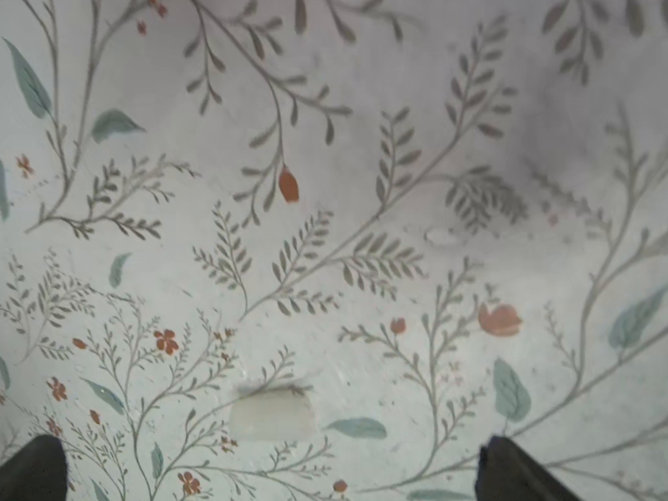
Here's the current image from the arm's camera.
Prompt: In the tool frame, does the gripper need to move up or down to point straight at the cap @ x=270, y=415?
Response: Down

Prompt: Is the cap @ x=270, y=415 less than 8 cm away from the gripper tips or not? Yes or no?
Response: No

